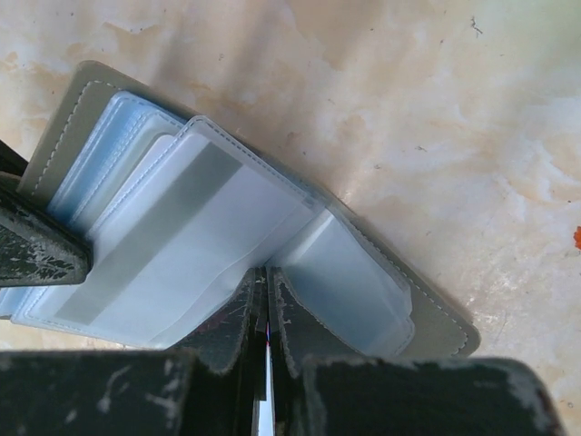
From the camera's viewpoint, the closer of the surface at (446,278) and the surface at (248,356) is the surface at (248,356).
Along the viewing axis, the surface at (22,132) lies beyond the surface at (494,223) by fifty-six millimetres.
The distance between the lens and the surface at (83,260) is one hundred thirteen millimetres.
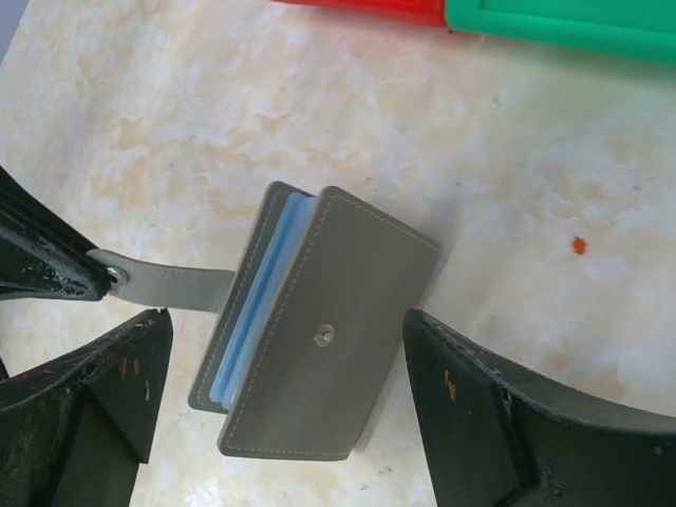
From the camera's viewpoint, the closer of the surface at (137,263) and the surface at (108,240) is the surface at (137,263).
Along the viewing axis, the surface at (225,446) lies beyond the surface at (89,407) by seventy-four millimetres.
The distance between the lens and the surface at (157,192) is three hundred twenty-two millimetres.
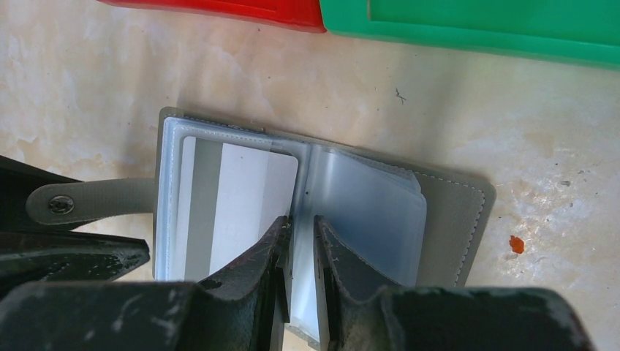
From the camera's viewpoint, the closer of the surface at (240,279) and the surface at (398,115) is the surface at (240,279).
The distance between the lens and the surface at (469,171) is one hundred twenty-four millimetres.
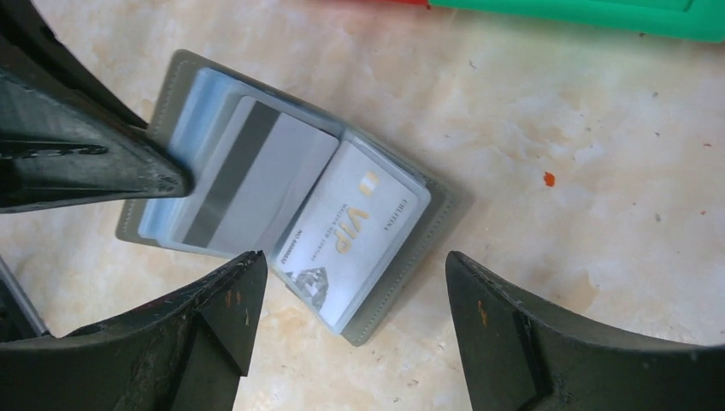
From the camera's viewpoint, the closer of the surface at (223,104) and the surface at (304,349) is the surface at (223,104).
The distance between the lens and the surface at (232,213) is one hundred ninety-one millimetres.
